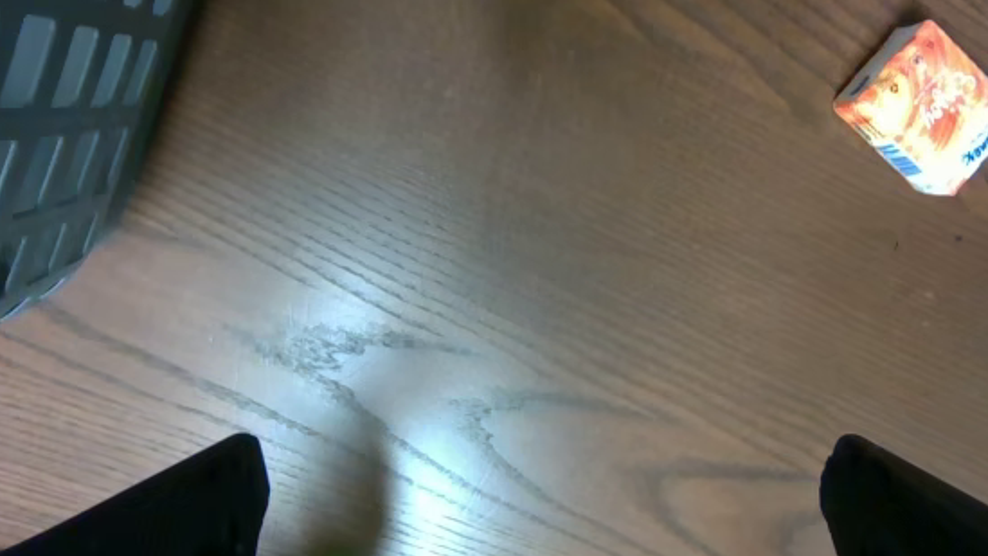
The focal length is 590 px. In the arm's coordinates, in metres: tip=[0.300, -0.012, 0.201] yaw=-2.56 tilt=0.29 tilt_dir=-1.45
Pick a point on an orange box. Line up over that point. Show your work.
Orange box: at (924, 105)
Where the gripper would land: (486, 248)
Offset right in the picture: about 0.208 m
Offset up in the picture: about 0.073 m
Picture right, in the arm's axes = (cos(yaw), sin(yaw)) = (cos(-2.56), sin(-2.56)) = (-0.836, -0.549)
Picture up, in the arm's axes = (-sin(yaw), cos(yaw)) = (0.549, -0.836)
Move = offset right * picture right + offset up * picture up = 0.208 * (-0.836, -0.549) + 0.073 * (0.549, -0.836) = (-0.134, -0.175) m
New position = tip + move = (0.300, -0.012) + (-0.134, -0.175) = (0.166, -0.187) m
Length of the move = sqrt((-0.134)^2 + (-0.175)^2) = 0.220 m
Lined up before the move (within 0.02 m)? 0.220 >= 0.02, so no
